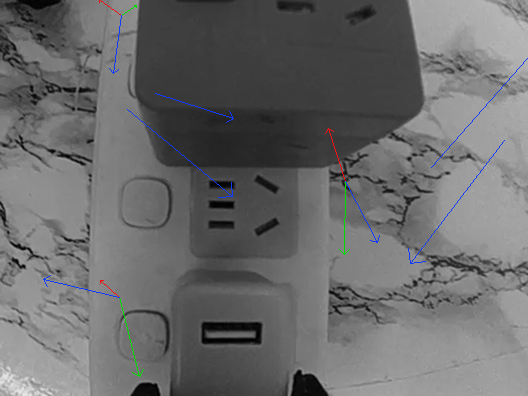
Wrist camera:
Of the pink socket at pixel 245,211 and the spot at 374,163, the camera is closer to the pink socket at pixel 245,211.
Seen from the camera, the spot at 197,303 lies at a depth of 8.6 cm.
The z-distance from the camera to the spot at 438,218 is 17.8 cm.
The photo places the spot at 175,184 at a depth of 13.1 cm.
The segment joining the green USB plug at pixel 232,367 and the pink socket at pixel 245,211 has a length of 5.9 cm.
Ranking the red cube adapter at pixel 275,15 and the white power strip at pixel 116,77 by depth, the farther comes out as the white power strip.
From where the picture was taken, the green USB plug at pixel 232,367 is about 8.5 cm away.
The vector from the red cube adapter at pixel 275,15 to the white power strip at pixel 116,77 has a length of 7.3 cm.
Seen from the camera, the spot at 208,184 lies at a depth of 13.3 cm.
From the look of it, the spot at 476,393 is 17.4 cm from the camera.
